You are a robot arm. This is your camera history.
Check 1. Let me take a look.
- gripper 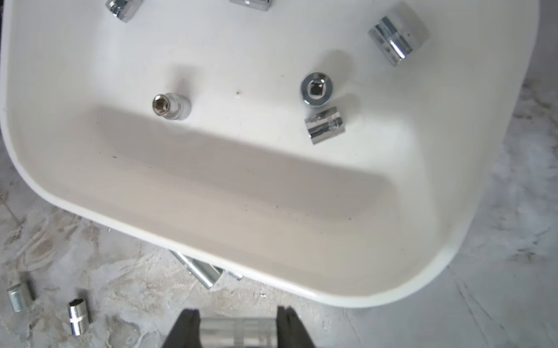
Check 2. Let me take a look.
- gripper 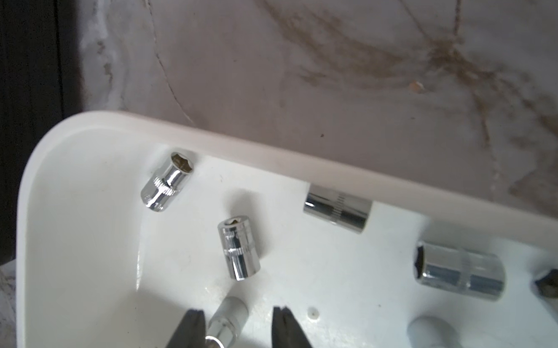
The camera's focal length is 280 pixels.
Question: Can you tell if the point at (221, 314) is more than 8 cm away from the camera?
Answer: yep

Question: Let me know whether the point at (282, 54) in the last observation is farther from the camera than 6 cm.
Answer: yep

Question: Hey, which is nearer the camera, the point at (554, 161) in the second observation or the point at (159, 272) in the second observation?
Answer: the point at (554, 161) in the second observation

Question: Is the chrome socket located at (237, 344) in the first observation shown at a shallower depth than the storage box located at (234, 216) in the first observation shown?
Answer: yep

